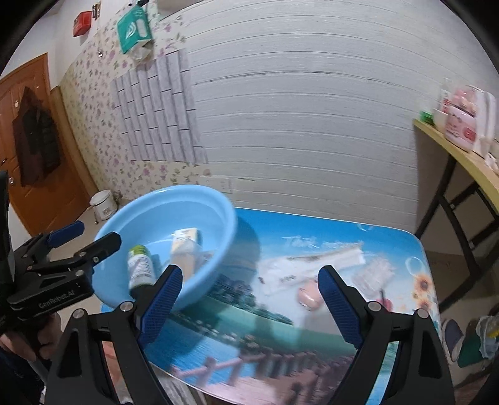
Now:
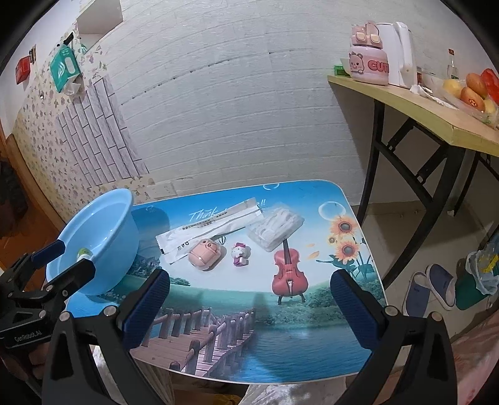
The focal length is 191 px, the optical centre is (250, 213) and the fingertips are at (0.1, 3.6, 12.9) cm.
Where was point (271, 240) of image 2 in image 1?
[376, 289]
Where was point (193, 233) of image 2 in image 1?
[300, 267]
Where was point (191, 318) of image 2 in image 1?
[294, 360]
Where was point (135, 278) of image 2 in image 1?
[216, 303]
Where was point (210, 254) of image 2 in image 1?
[321, 295]
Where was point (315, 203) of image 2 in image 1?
[403, 256]
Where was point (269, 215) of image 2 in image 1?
[371, 262]
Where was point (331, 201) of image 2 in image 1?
[414, 256]
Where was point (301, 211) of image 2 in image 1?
[392, 262]
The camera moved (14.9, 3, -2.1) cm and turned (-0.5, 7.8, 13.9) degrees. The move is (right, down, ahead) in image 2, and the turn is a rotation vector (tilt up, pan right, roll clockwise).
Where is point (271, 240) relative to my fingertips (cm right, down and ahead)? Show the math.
Same point in image 1: (376, 289)
Lens distortion: too large to triangulate
Depth: about 27.1 cm
Right of the camera = (x - centre x) * depth / focal length = (271 - 250) * 27.1 / 191 = 3.0 cm
Down from the camera = (y - centre y) * depth / focal length = (240 - 213) * 27.1 / 191 = 3.8 cm
From the fingertips = (right, down, depth) - fingertips = (3.0, 3.8, 27.1) - (0.1, 3.6, 12.9) = (2.9, 0.2, 14.2) cm
Between the fingers? no
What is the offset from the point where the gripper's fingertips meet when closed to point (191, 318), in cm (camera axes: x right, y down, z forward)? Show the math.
Same point in image 1: (294, 360)
Lens distortion: too large to triangulate
Depth: about 21.4 cm
Right of the camera: about -7.8 cm
Down from the camera: about 13.7 cm
From the fingertips = (right, down, depth) - fingertips = (-7.8, 13.7, 21.4) - (0.1, 3.6, 12.9) = (-7.9, 10.1, 8.5) cm
Between the fingers? no
